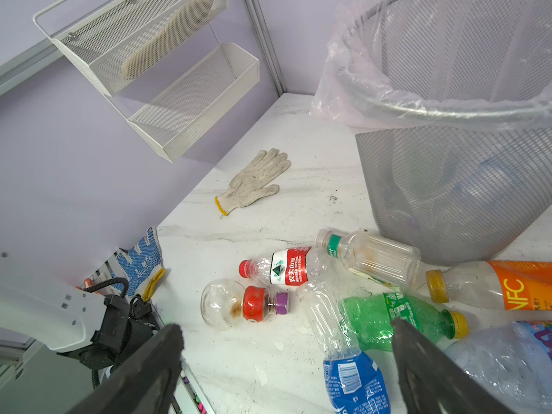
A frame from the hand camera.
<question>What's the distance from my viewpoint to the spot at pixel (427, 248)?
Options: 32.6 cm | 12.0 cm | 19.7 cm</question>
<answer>32.6 cm</answer>
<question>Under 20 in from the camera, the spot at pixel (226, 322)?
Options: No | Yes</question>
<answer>Yes</answer>
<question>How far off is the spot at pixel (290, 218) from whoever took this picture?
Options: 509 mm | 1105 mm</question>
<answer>509 mm</answer>
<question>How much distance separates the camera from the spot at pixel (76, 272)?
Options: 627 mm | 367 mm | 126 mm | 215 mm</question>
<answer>627 mm</answer>
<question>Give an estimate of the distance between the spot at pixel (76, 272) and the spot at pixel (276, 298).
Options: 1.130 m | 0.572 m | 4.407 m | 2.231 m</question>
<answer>0.572 m</answer>
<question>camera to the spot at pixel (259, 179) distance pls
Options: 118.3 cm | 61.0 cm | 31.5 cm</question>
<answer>61.0 cm</answer>
